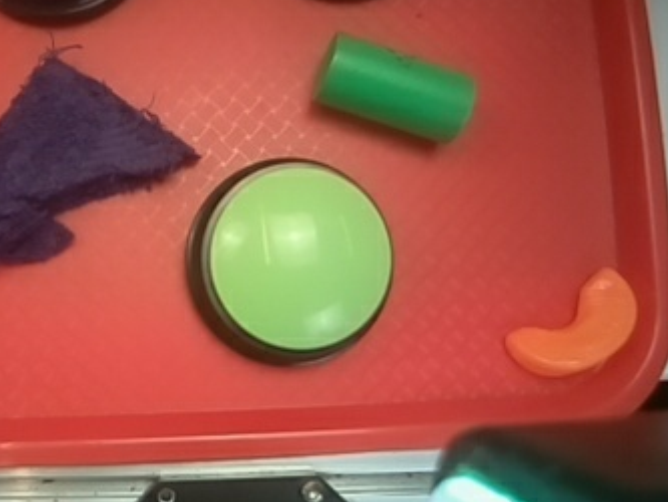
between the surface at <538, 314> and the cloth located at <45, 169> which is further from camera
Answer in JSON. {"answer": "surface at <538, 314>"}
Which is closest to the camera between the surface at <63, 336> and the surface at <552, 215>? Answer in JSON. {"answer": "surface at <63, 336>"}
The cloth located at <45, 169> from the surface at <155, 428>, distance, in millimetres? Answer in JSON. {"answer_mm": 117}
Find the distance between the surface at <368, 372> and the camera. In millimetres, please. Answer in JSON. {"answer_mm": 292}
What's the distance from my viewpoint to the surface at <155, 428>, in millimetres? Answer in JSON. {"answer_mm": 261}
